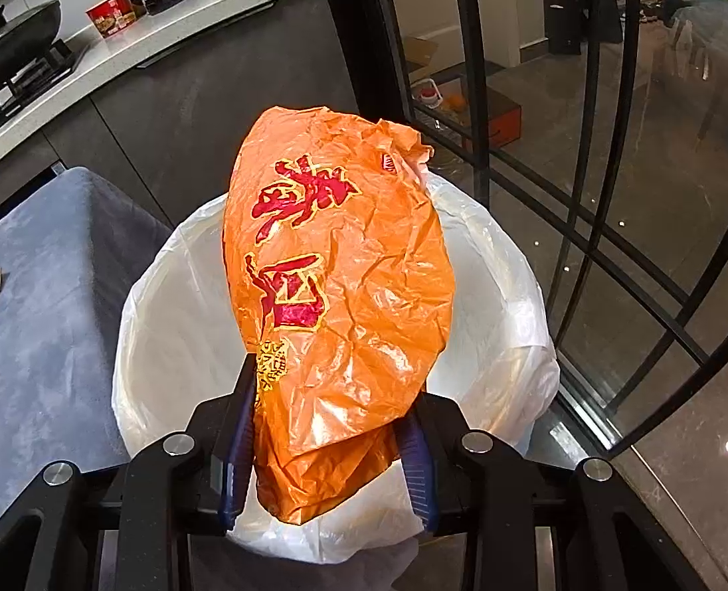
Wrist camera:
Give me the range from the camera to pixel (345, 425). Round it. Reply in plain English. The scene depth at pixel (345, 425) is 0.08 meters.
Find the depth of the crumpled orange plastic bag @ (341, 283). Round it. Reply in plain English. The crumpled orange plastic bag @ (341, 283) has a depth from the camera of 0.09 meters.
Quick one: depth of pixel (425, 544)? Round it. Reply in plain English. The distance between the lens and pixel (425, 544) is 0.74 meters.
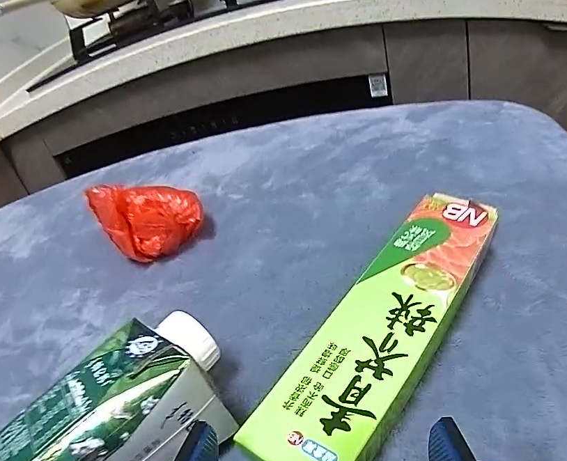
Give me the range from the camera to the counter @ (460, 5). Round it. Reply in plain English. The scene depth at the counter @ (460, 5) is 0.50 meters.
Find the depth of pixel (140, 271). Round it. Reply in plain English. Pixel (140, 271) has a depth from the camera of 0.26 meters.
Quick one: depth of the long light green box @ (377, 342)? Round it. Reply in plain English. The distance between the lens and the long light green box @ (377, 342) is 0.15 meters.
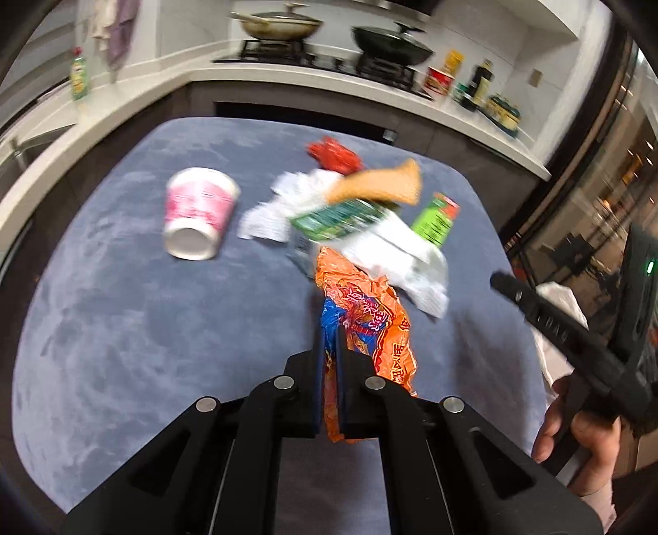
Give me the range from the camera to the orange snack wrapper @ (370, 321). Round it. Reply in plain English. The scene depth at the orange snack wrapper @ (370, 321) is 0.15 meters.
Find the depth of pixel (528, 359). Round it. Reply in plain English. Pixel (528, 359) has a depth from the camera of 0.25 meters.
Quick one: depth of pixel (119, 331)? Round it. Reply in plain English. The distance between the lens and pixel (119, 331) is 0.17 meters.
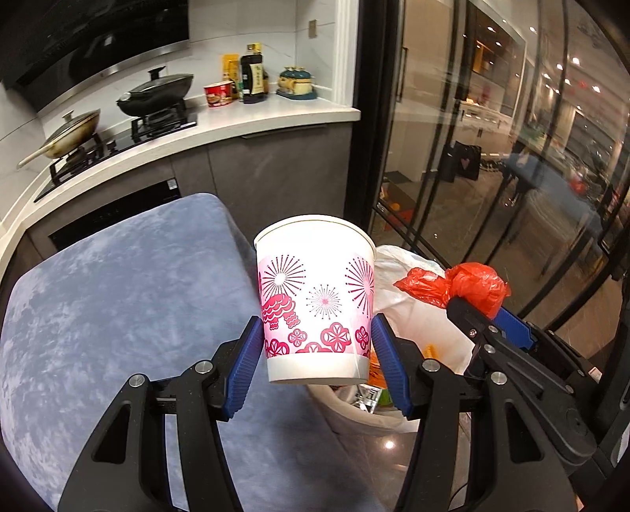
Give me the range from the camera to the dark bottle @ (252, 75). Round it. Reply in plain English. The scene depth at the dark bottle @ (252, 75) is 0.72 meters.
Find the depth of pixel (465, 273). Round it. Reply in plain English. Pixel (465, 273) has a depth from the camera of 0.14 meters.
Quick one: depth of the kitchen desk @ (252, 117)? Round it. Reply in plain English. The distance between the lens and the kitchen desk @ (252, 117) is 0.64 meters.
